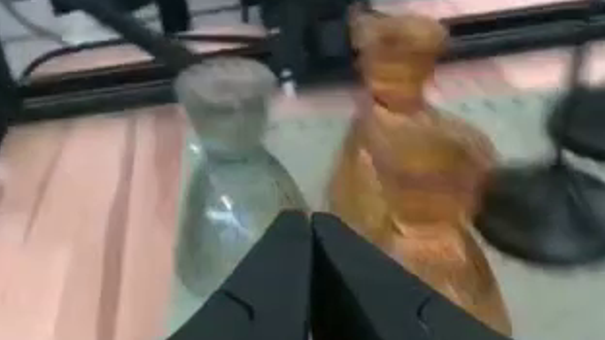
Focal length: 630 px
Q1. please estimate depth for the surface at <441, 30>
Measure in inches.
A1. About 10.5 in.

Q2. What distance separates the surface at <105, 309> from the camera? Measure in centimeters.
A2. About 44.8 cm.

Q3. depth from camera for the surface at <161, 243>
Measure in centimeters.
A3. About 49.8 cm.

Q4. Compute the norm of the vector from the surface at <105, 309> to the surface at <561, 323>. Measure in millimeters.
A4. About 312 mm.

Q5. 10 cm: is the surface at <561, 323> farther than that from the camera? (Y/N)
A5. Y.

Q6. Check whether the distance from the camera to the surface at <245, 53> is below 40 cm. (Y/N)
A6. N.

